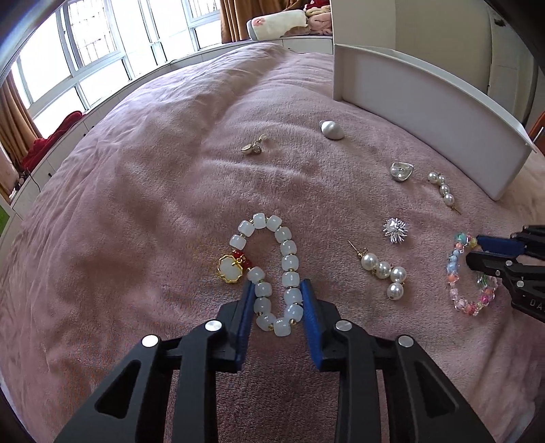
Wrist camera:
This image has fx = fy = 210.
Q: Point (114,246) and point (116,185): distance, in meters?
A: About 0.072 meters apart.
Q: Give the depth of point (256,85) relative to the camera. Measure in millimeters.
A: Estimated at 304 millimeters.
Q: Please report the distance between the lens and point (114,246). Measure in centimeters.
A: I'd say 13.5 centimeters.
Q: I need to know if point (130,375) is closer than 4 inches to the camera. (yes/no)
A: Yes.
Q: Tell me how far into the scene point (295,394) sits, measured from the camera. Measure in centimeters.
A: That's 8.7 centimeters.
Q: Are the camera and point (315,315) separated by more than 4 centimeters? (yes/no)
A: Yes.
